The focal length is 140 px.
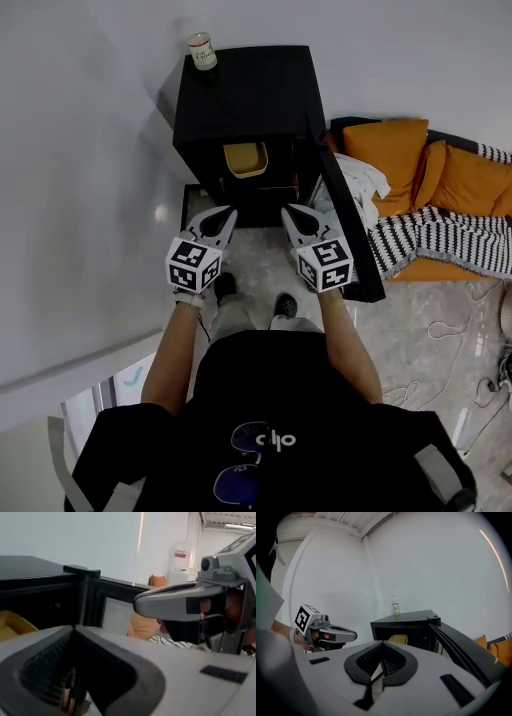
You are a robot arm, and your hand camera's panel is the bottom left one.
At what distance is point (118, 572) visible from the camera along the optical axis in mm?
1148

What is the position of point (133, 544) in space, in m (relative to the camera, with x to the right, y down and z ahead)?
(0.075, -0.584, 1.181)

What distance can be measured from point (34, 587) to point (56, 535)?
0.464 metres

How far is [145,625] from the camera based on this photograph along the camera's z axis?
4.373 feet

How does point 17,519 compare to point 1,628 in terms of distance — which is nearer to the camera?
point 1,628

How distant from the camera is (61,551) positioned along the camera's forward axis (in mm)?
605

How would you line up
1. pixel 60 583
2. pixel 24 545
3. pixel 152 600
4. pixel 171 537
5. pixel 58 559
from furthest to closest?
pixel 171 537 > pixel 58 559 > pixel 24 545 > pixel 60 583 > pixel 152 600

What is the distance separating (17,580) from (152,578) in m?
1.737

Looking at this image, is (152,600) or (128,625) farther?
(128,625)

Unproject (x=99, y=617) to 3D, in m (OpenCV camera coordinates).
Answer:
(-0.071, 0.010, 0.372)

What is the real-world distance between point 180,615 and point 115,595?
186 mm

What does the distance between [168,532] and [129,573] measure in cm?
112.1

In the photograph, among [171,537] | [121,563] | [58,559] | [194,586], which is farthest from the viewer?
[171,537]

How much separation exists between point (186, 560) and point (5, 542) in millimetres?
2577

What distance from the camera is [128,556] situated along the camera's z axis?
1.184m

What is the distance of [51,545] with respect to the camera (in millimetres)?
543

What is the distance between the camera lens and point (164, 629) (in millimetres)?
231

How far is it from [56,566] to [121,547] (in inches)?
31.40

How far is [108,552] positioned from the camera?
3.061ft

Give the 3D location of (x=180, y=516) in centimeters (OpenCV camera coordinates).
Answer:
(109.1, -162.6, 229.7)

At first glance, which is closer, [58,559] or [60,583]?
[60,583]

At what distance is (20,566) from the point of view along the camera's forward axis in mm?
274

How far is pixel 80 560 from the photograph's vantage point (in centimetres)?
74.3
